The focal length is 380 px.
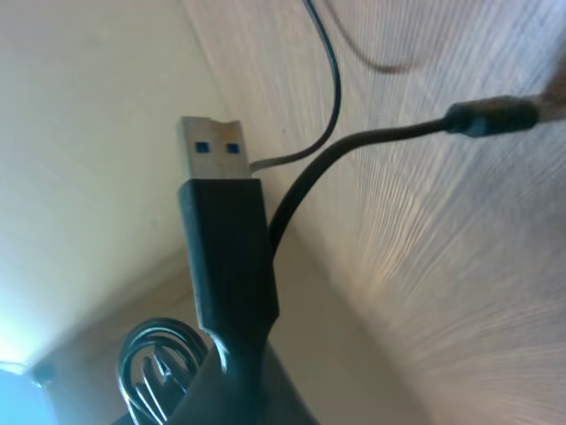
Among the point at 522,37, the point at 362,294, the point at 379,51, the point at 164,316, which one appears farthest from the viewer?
the point at 164,316

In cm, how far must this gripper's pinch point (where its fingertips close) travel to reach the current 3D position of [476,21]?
11.6

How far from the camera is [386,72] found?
177mm

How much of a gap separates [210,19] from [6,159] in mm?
331

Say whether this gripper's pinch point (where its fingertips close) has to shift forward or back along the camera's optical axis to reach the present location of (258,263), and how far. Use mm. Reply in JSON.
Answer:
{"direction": "back", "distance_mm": 20}

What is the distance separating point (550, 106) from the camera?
0.116 m

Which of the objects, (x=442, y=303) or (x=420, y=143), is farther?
(x=442, y=303)

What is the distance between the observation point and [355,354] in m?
0.809

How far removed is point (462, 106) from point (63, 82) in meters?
0.469

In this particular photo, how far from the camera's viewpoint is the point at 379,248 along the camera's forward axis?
35.5 cm

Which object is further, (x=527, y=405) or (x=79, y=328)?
(x=79, y=328)

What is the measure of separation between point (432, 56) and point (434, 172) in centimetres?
6.4

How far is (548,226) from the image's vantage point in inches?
5.76

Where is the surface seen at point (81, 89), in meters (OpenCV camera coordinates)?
(-0.256, -0.157, 0.460)

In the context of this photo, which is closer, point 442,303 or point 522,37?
point 522,37

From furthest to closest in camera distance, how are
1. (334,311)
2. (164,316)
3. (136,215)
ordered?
1. (164,316)
2. (334,311)
3. (136,215)

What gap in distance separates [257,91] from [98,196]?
1.252 feet

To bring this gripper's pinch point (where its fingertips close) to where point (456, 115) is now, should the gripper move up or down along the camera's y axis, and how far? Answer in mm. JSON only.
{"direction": "up", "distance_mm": 65}

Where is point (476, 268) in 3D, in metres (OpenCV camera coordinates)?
(0.103, 0.030, 0.214)

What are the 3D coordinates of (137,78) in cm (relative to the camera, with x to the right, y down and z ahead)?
(-19.7, -18.1, 49.8)

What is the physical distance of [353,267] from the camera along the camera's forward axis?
0.514 m

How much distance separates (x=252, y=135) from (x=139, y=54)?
205 mm

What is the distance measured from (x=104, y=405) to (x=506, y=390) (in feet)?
2.951

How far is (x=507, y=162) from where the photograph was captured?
145 mm

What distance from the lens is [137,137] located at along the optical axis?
579mm

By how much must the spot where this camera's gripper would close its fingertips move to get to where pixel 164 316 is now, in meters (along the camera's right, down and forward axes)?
(-0.289, 0.228, 0.842)

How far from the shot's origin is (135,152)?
1.971ft
